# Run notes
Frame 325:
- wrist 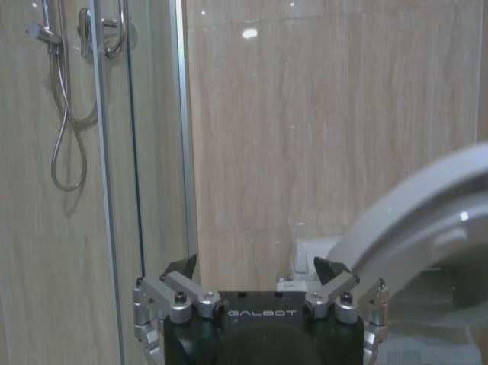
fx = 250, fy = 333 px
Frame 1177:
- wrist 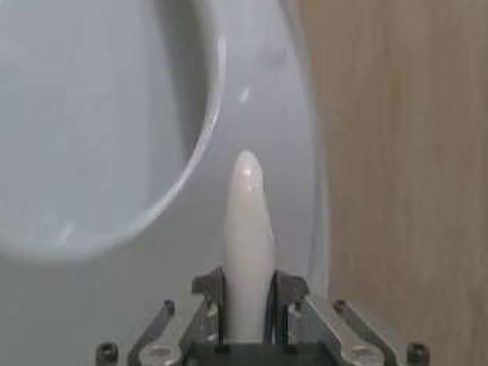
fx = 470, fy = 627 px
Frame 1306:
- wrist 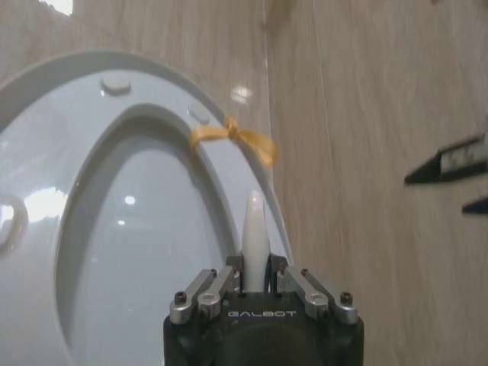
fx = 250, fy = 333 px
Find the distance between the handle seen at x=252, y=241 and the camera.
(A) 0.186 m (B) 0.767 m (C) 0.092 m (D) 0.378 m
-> A
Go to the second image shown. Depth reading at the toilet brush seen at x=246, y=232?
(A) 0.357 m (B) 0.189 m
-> B
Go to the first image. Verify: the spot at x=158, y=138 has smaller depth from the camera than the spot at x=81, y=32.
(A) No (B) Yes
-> B
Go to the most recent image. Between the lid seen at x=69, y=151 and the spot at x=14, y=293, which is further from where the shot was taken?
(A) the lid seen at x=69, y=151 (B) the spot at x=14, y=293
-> A
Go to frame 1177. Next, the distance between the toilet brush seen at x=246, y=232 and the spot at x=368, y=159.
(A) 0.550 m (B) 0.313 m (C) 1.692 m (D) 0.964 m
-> A
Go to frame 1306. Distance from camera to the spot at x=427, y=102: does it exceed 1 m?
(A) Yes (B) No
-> B
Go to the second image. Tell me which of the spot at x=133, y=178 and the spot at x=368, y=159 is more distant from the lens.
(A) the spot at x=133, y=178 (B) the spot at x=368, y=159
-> B
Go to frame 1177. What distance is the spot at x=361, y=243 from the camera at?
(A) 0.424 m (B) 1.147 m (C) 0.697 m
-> C
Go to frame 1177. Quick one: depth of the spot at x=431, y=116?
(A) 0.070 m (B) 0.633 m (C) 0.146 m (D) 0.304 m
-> B
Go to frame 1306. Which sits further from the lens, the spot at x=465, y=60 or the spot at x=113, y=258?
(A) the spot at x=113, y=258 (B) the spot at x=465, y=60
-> B
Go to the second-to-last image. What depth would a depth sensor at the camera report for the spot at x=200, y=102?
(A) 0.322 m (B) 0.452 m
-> A
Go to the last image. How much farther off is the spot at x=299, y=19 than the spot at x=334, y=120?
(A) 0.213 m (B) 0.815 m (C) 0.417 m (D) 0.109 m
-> A
